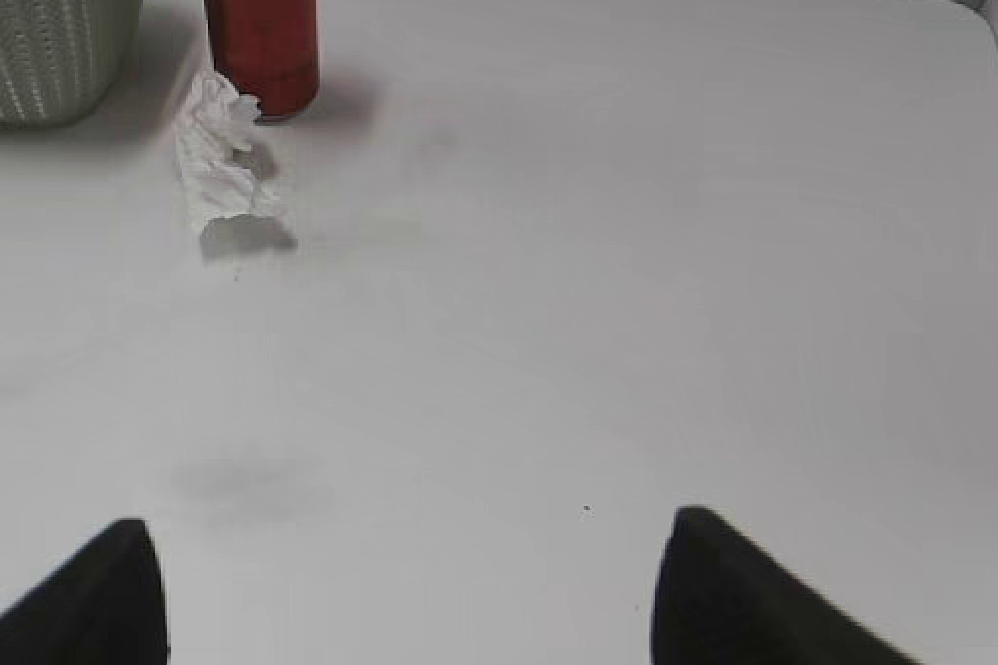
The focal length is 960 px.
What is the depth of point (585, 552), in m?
0.374
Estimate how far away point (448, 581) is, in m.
0.363
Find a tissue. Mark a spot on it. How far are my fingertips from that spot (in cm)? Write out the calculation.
Where the fingertips would meet: at (416, 593), depth ~ 12.1 cm
Tissue: at (218, 114), depth ~ 46.3 cm
Forward = object depth - fingertip depth = 46.3 - 12.1 = 34.2 cm
Right of the fingertips ~ -9.8 cm
Down from the fingertips ~ -15.8 cm
Straight-line distance = sqrt(forward**2 + right**2 + down**2) = sqrt(34.2**2 + (-9.8)**2 + (-15.8)**2) = 38.9 cm
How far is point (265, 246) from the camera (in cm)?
46.0
